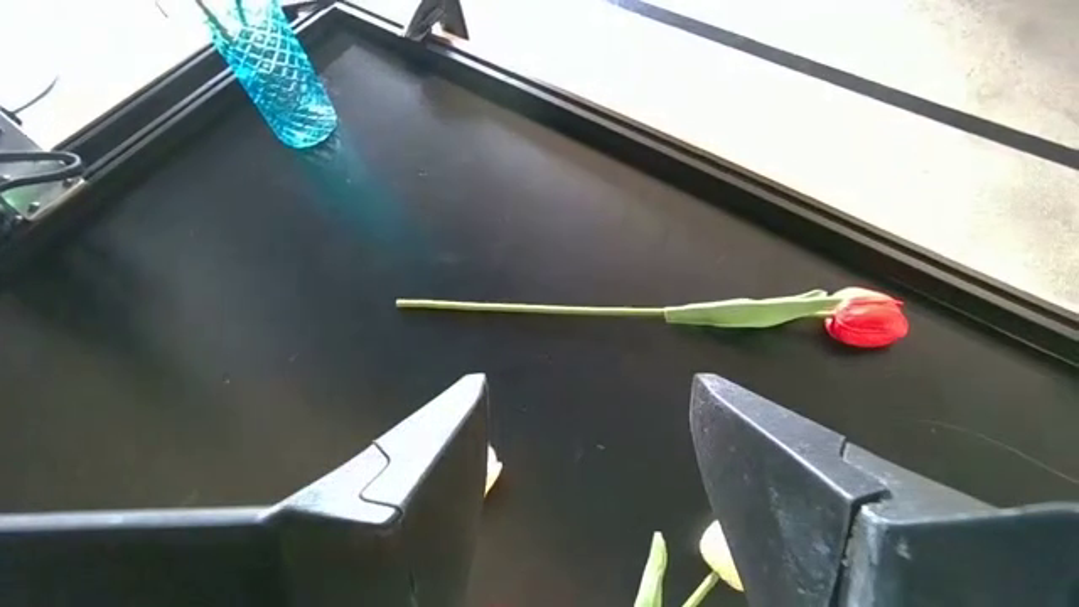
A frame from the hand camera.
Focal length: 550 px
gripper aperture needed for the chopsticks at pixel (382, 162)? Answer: The camera can't see the chopsticks from here.
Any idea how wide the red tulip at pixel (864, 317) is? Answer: 32 mm
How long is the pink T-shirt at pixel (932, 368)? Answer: I'd need a view that shows the pink T-shirt, and this one doesn't.
